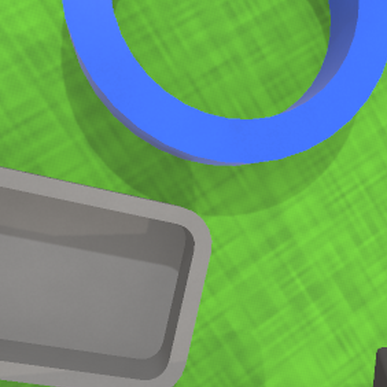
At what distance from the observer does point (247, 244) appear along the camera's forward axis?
196 millimetres

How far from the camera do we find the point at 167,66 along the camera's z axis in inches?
7.55

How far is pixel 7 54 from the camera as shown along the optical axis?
185mm

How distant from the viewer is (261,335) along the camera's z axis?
198mm

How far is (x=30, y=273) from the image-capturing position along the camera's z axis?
184mm

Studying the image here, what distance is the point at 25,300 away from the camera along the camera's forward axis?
184mm
